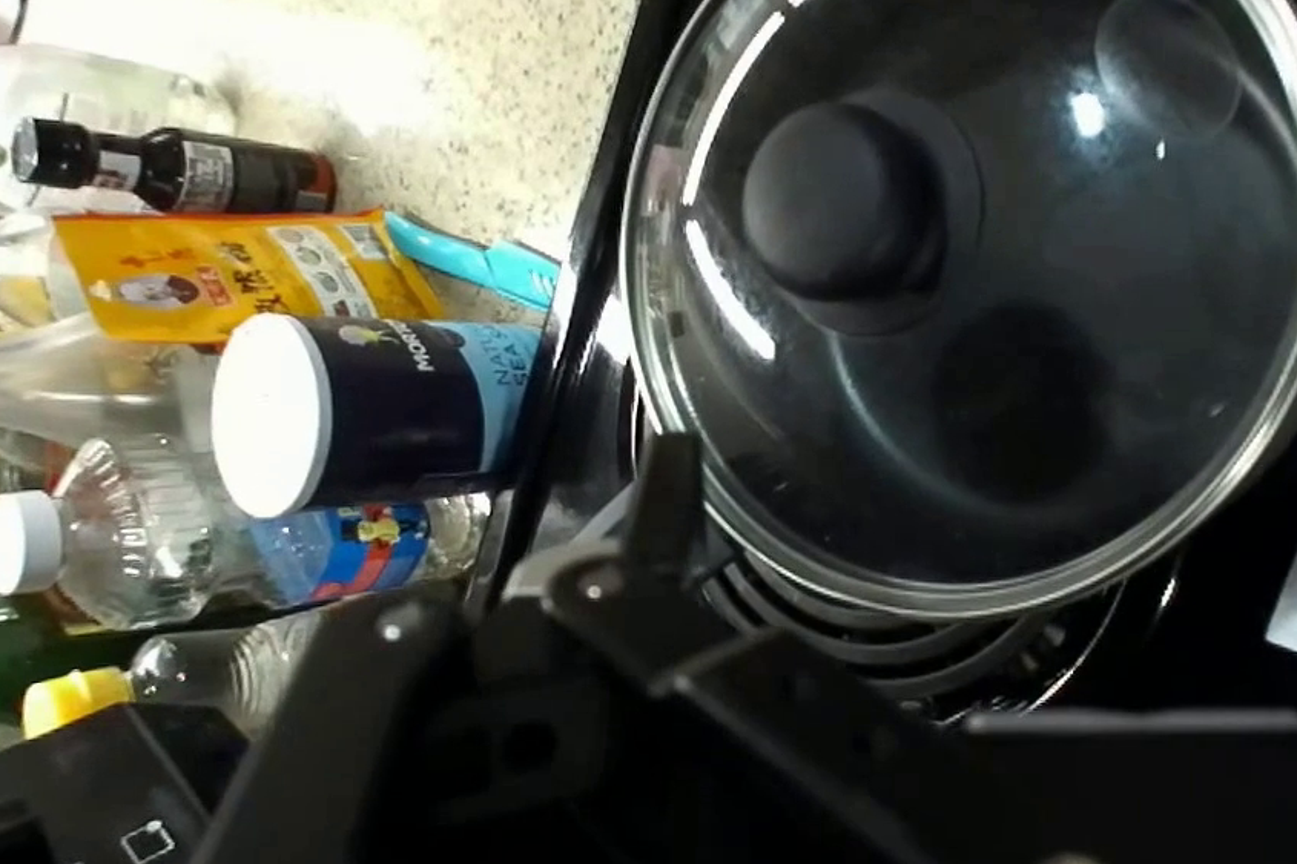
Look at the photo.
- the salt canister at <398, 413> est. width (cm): 7.9
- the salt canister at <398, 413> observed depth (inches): 18.8
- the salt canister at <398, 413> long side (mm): 130
